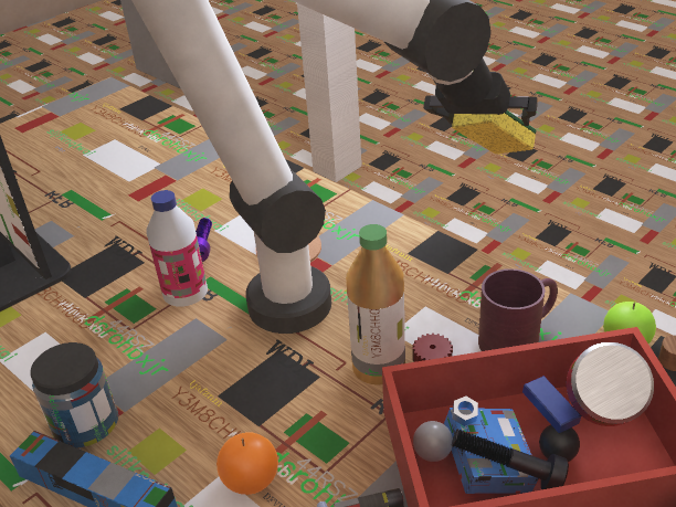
Q1. Give me the depth of the box at (x=95, y=483). Give it in m. Just the number.
A1. 0.861

Q2. Which has the lower depth value, point (x=597, y=387) or point (x=207, y=375)?
A2. point (x=597, y=387)

Q3. How far from point (x=340, y=289) is the jar at (x=74, y=394), in m? Just the number.
A3. 0.388

Q4. Depth of the jar at (x=74, y=394) from the viewer, in m? Just the number.
A4. 0.897

